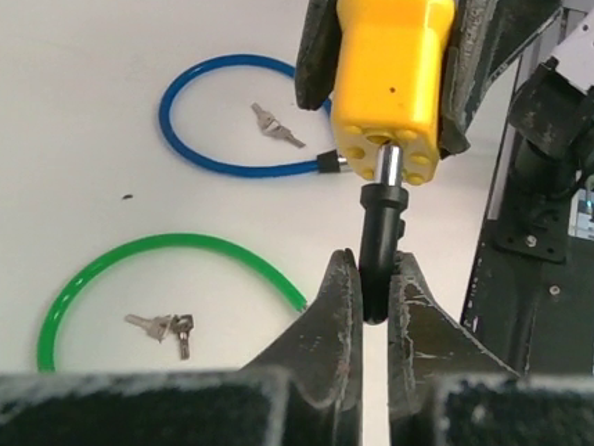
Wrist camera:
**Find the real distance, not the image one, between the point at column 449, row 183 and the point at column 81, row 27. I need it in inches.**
20 inches

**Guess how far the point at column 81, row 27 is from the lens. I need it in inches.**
31 inches

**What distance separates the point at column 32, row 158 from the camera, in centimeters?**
67 centimeters

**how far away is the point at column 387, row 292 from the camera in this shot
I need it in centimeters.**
11 centimeters

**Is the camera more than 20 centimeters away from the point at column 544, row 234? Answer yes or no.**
yes

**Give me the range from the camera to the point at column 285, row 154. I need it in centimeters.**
65 centimeters

